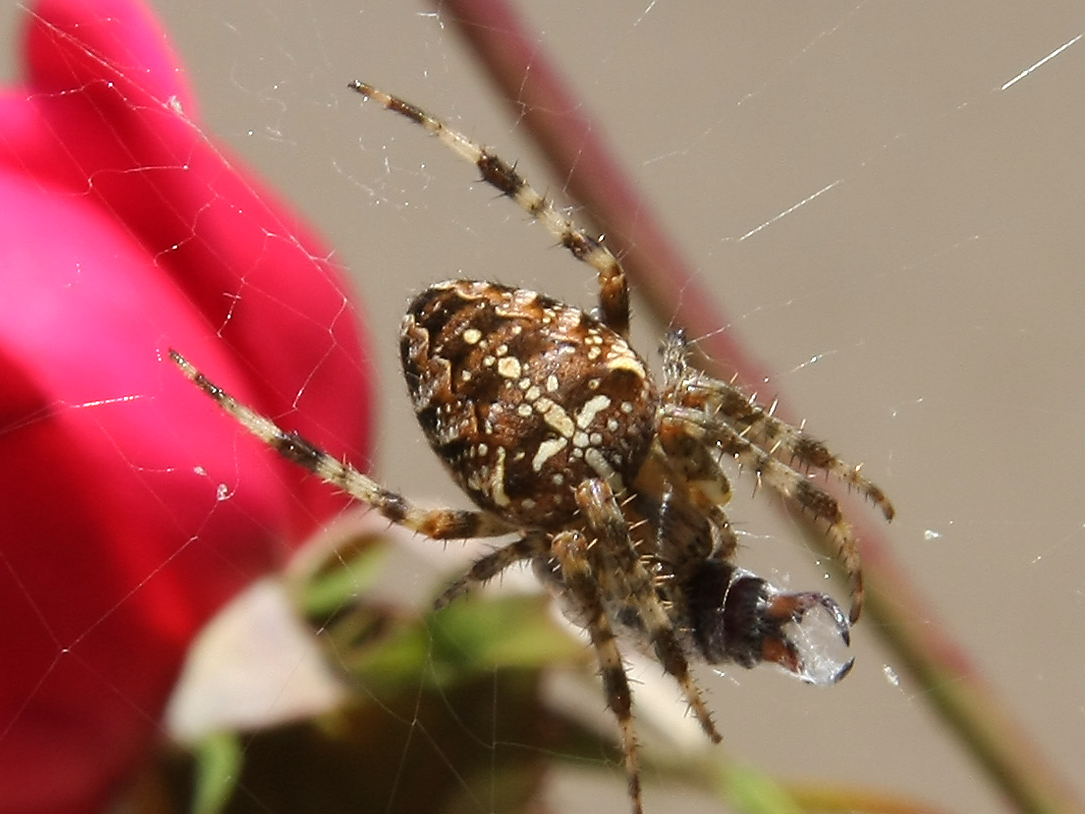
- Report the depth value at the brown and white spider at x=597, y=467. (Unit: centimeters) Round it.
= 7
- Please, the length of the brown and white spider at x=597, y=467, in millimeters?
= 30
